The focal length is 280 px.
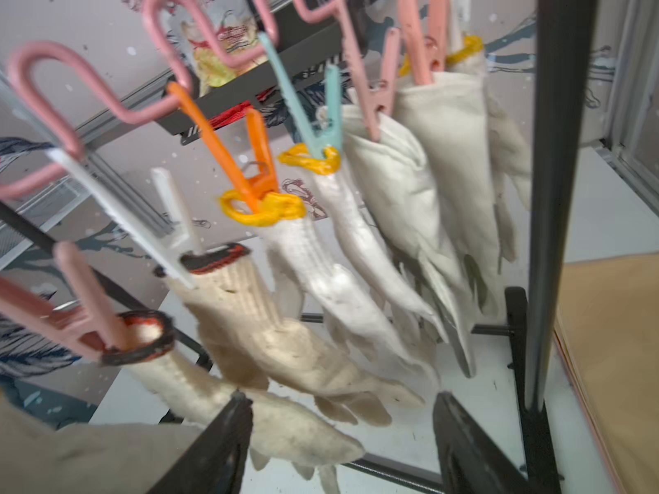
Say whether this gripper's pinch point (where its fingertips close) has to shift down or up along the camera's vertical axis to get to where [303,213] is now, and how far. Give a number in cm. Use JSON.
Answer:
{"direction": "up", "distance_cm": 6.7}

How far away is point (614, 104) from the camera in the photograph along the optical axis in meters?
0.510

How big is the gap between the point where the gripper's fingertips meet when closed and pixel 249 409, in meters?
0.031

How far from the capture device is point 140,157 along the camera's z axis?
78.8 centimetres

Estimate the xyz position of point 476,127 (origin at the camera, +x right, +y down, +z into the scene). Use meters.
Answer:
(0.103, -0.078, 0.190)

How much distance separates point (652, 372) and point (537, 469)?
161mm

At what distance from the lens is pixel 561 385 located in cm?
32.1

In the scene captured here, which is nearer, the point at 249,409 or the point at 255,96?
the point at 249,409

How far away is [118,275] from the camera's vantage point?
0.820 meters

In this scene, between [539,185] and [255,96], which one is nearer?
[539,185]

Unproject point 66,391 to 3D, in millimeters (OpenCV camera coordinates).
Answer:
(-619, 318, 680)

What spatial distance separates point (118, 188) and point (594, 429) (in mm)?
1105

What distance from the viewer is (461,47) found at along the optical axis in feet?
0.658

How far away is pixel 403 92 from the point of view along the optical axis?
198 millimetres

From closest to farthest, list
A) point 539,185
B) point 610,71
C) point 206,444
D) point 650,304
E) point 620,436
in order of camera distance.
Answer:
point 206,444, point 539,185, point 620,436, point 650,304, point 610,71

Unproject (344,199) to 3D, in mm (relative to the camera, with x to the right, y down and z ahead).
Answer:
(10, -27, 166)

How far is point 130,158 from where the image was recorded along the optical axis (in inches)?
31.36

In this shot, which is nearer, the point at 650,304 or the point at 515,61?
the point at 650,304

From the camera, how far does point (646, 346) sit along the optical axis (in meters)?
0.300

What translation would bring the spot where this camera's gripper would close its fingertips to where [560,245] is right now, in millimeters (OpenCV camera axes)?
(113, -51, 41)

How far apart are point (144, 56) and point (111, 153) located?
1.016 ft

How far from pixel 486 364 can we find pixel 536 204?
0.320m

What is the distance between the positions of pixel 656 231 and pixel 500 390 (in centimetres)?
32.3

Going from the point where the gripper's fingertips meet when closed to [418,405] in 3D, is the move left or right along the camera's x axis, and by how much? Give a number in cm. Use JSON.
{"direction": "right", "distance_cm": 5.9}

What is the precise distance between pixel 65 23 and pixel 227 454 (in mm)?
864

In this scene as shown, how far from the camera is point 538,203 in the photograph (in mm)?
126

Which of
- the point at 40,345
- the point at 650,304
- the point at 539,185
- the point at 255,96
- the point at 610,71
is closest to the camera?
the point at 539,185
